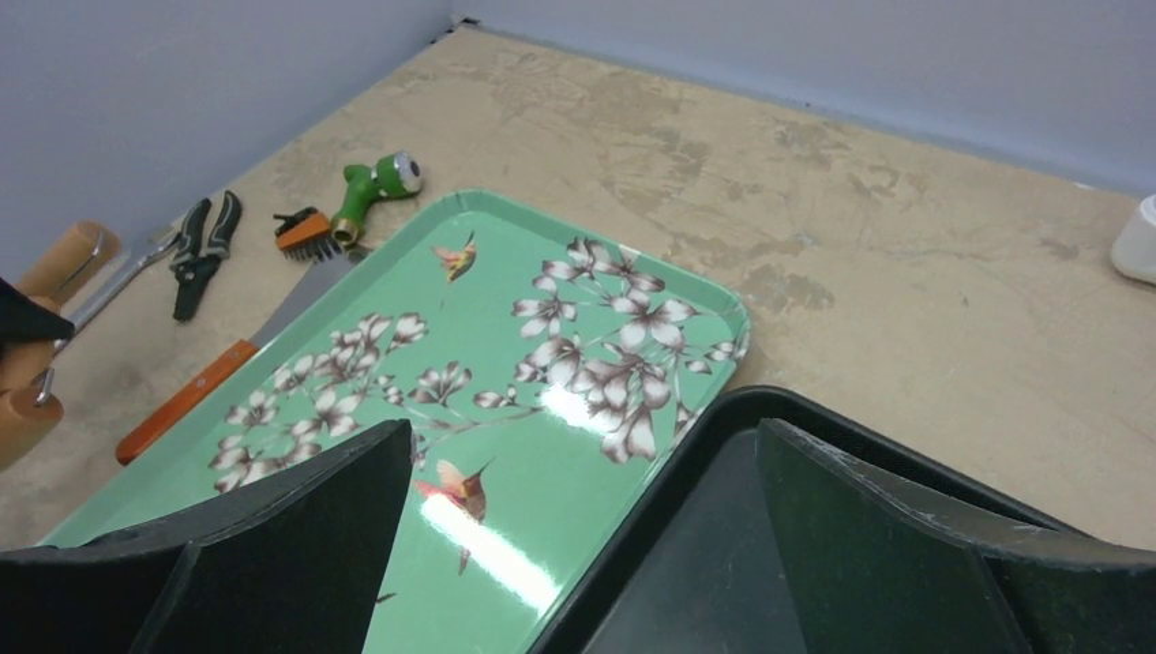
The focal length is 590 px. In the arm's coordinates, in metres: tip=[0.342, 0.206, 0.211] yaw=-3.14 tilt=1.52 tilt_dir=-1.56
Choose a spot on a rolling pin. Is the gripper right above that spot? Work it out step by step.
Rolling pin: pixel (26, 357)
Going straight down, the gripper lands at: (670, 636)
Offset right in the picture ≈ -0.375 m
Offset up in the picture ≈ 0.151 m
Picture right, in the arm's axes = (cos(yaw), sin(yaw)) = (cos(-3.14), sin(-3.14)) = (-1.000, -0.002)
Picture up, in the arm's axes = (-sin(yaw), cos(yaw)) = (0.002, -1.000)
Move = offset right × picture right + offset up × picture up = -0.375 × (-1.000, -0.002) + 0.151 × (0.002, -1.000) = (0.375, -0.150) m
New position = tip + move = (0.342, 0.206) + (0.375, -0.150) = (0.717, 0.056) m
Length of the move = √(0.375² + (-0.150)²) = 0.404 m
Lined up (within 0.02 m)? 0.404 ≥ 0.02, so no
